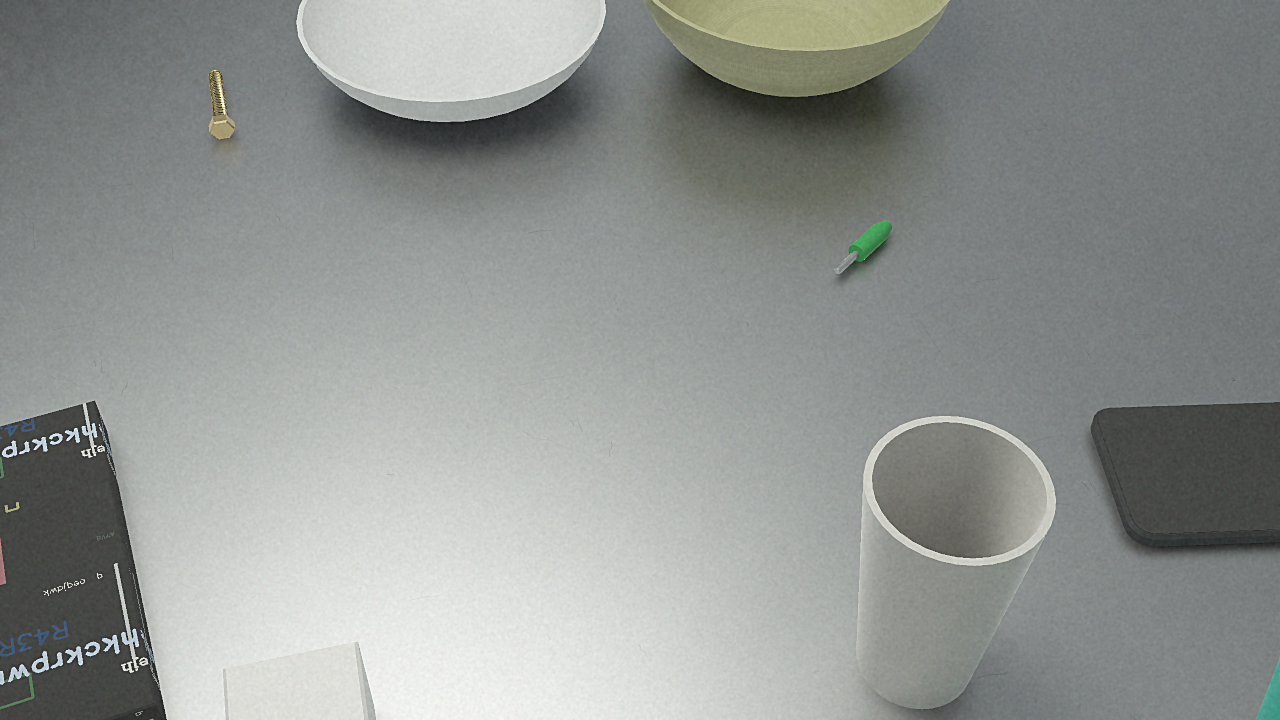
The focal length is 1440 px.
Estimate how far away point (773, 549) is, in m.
0.62
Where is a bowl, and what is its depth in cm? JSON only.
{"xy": [448, 51], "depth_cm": 87.3}
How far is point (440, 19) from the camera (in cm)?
89.4
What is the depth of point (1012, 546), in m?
0.54
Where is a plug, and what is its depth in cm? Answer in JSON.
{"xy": [866, 244], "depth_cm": 74.6}
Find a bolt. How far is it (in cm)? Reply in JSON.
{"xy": [220, 115], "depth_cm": 81.4}
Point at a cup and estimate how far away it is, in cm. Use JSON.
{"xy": [951, 513], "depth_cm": 55.7}
